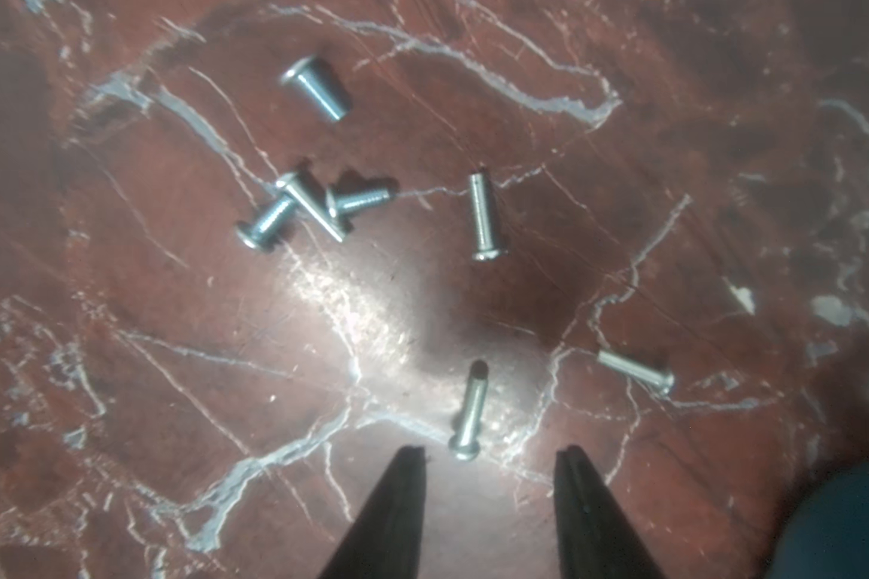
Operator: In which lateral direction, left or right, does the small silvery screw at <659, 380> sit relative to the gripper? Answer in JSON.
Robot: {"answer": "right"}
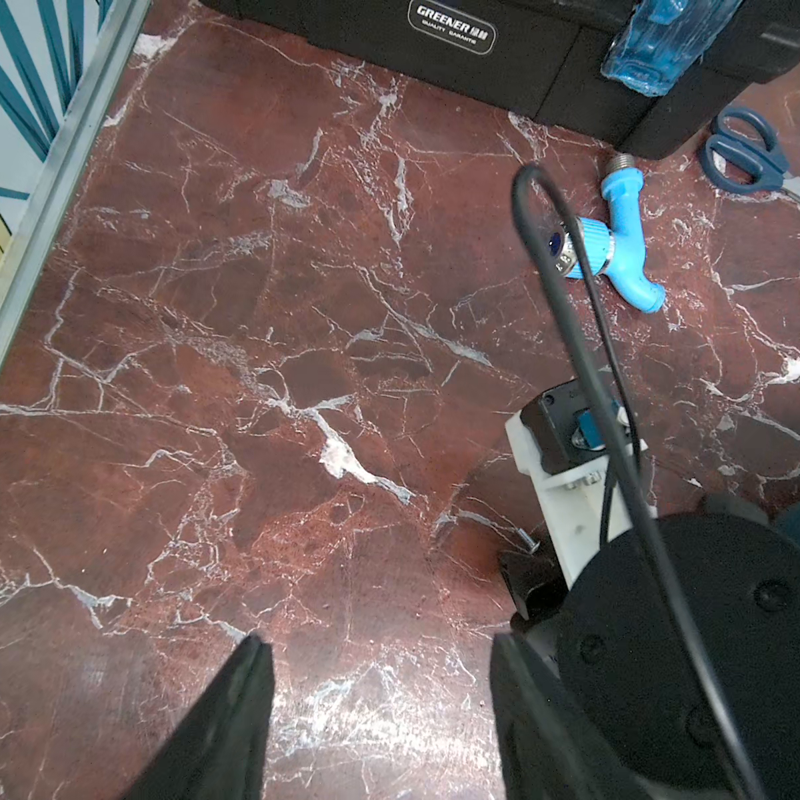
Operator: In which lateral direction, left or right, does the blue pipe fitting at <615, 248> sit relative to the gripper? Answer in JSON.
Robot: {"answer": "right"}
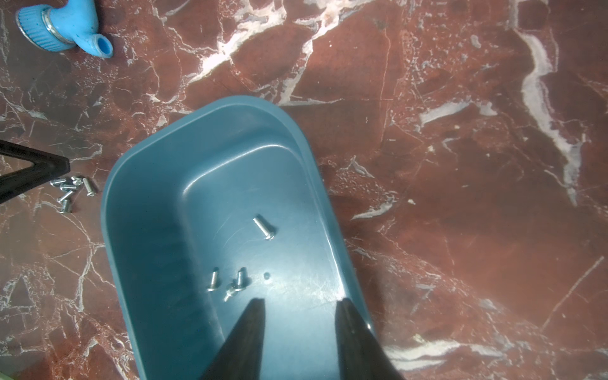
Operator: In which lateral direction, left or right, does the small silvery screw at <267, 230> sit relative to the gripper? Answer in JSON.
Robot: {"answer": "left"}
